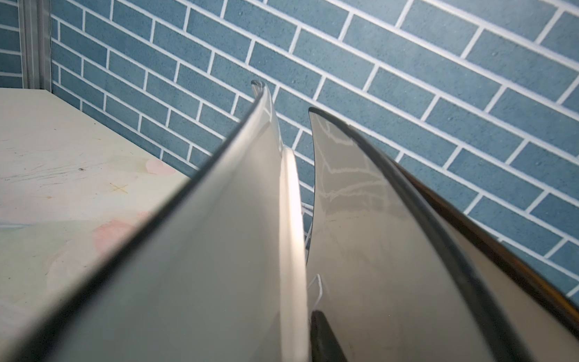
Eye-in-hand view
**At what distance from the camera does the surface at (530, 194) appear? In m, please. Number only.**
0.334

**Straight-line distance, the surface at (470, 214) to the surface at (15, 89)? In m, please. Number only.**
0.839

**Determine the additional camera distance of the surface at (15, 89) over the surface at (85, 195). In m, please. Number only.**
0.142

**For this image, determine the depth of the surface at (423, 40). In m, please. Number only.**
0.324

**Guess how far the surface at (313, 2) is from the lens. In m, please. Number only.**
0.348

